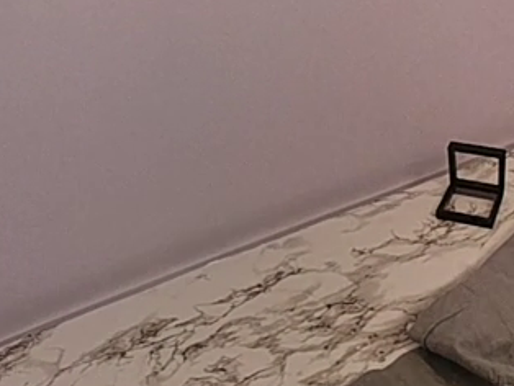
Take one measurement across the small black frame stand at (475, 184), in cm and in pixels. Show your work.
Actual span ≈ 7.2 cm
Edges: (448, 180), (505, 190)
Span in pixels = √((505 − 448)² + (190 − 180)²) = 58 px
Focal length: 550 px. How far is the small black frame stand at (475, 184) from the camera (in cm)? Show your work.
Distance = focal length × actual span ÷ span in pixels = 550 × 7.2 ÷ 58 = 68.3 cm
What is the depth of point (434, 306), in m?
0.464
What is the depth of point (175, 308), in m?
0.553
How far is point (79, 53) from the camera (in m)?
0.464
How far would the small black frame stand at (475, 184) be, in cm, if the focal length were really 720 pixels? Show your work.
Distance = focal length × actual span ÷ span in pixels = 720 × 7.2 ÷ 58 = 89.4 cm
